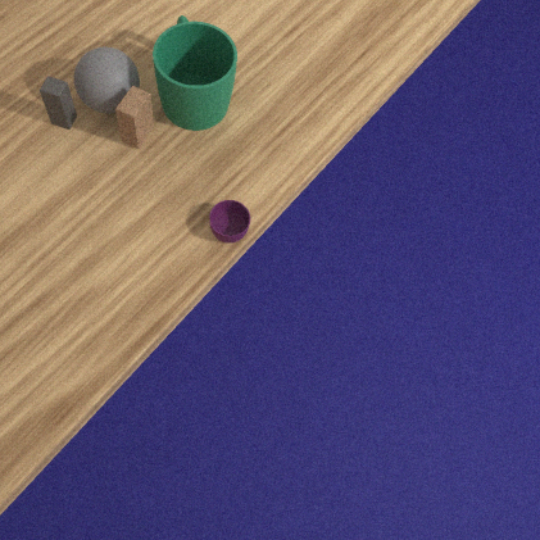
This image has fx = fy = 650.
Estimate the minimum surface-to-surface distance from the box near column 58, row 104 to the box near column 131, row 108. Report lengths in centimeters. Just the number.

6

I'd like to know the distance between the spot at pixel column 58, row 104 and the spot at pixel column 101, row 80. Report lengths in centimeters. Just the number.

5

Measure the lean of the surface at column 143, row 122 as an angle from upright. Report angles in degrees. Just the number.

0

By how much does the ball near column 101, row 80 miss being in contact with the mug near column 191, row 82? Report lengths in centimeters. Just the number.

2

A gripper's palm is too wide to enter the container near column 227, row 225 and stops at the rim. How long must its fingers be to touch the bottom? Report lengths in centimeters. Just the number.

2

